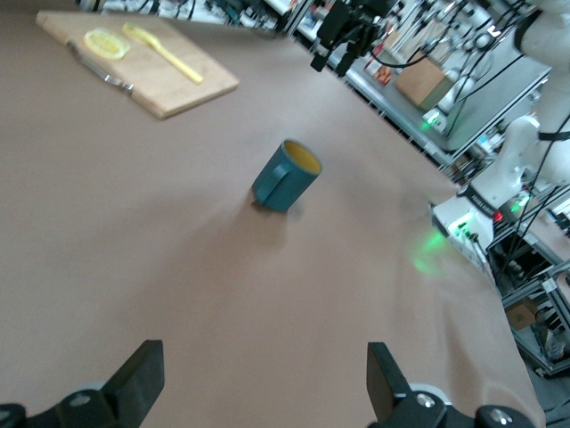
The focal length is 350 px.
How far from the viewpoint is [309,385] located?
38.6 centimetres

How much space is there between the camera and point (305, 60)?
154.9 centimetres

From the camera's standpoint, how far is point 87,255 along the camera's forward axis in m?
0.332

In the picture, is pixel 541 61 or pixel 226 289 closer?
pixel 226 289

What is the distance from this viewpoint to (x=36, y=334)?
10.43 inches

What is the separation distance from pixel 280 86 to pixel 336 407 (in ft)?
3.040

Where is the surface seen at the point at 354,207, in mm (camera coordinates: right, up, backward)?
(151, 24, -787)

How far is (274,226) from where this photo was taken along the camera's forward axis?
0.554m

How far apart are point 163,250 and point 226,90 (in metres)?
0.495

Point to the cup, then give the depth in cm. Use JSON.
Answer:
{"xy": [285, 174], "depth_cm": 52.1}

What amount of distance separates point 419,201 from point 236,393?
0.975 m

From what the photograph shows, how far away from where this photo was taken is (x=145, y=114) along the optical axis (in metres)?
0.541

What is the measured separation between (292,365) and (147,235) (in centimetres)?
22.0

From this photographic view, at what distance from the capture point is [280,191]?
1.790 feet

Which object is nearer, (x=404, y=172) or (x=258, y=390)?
(x=258, y=390)

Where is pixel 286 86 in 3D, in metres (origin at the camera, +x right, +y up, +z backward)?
(-0.005, 0.422, -1.102)

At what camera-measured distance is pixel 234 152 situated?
629mm

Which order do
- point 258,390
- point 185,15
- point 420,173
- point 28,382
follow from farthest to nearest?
point 420,173
point 185,15
point 258,390
point 28,382
